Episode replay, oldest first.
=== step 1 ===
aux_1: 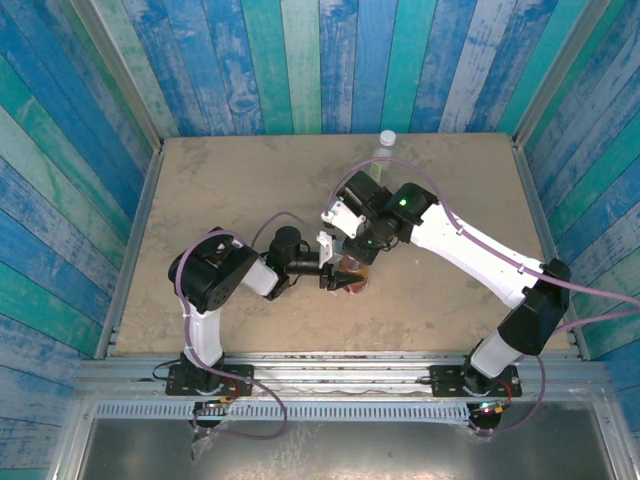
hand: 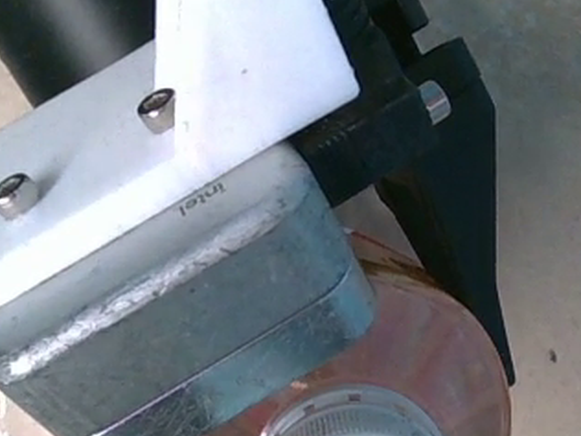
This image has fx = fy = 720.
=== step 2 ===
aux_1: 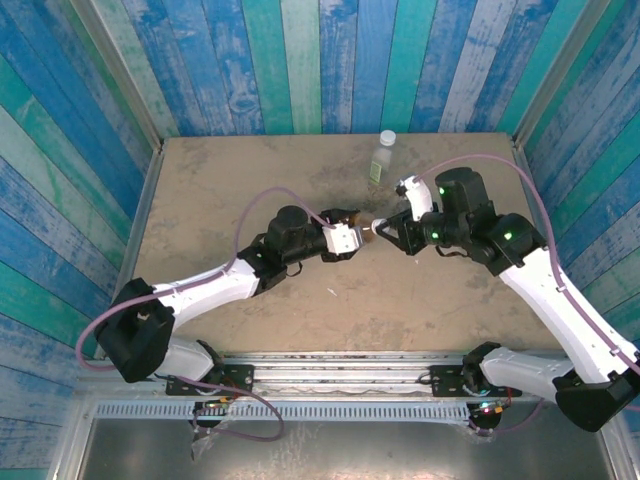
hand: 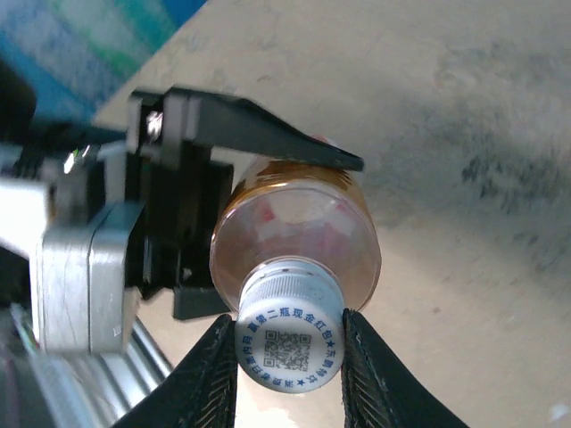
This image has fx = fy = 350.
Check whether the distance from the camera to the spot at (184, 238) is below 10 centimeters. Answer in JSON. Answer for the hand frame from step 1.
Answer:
{"result": true}
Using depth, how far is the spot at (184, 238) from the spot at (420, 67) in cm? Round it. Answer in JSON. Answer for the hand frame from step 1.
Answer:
{"result_cm": 8}
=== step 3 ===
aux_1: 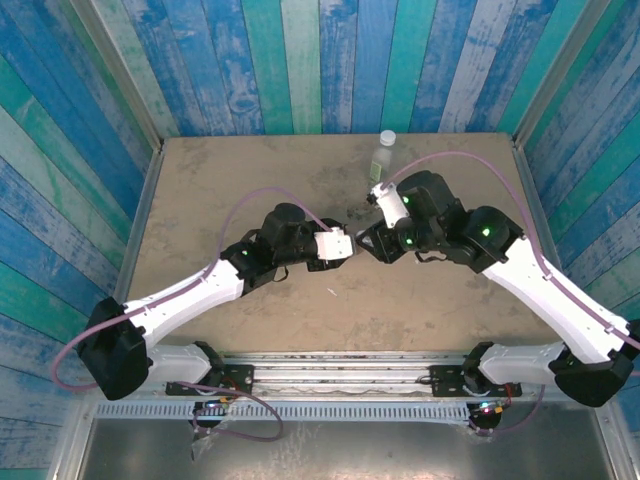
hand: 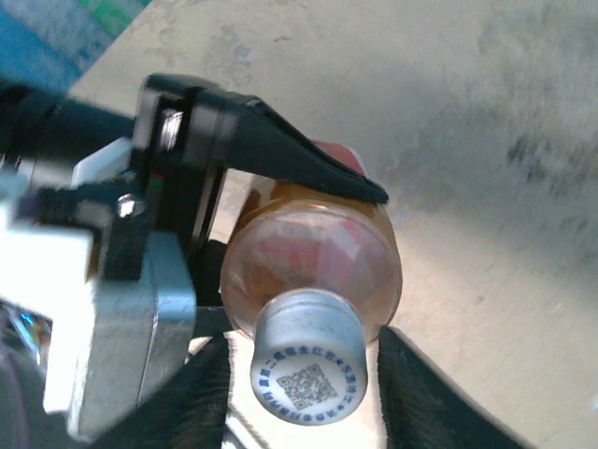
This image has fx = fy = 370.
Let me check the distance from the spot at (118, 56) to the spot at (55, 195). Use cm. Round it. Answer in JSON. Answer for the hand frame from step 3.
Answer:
{"result_cm": 61}
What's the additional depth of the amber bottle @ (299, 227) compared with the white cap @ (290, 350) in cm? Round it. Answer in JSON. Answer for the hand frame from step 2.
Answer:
{"result_cm": 4}
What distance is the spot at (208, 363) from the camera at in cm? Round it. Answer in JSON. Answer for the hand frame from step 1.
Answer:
{"result_cm": 8}
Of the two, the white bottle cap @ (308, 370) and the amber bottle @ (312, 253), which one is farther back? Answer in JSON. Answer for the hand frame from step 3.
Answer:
{"result": "amber bottle"}
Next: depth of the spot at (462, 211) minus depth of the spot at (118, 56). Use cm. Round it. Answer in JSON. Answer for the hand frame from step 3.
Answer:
{"result_cm": -20}
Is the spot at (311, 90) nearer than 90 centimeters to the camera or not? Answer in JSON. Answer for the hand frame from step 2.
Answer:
{"result": true}
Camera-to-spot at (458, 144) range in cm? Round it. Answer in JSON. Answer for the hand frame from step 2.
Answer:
{"result_cm": 40}
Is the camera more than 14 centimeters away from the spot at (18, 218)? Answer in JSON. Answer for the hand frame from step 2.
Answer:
{"result": false}
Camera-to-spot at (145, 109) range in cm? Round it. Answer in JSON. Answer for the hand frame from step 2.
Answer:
{"result_cm": 15}
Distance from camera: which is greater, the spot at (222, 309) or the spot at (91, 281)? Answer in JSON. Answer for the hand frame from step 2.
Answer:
{"result": "spot at (222, 309)"}
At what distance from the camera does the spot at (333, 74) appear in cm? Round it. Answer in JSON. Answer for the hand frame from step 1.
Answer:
{"result_cm": 8}
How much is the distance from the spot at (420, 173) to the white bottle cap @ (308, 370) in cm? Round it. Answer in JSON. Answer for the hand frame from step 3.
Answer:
{"result_cm": 35}
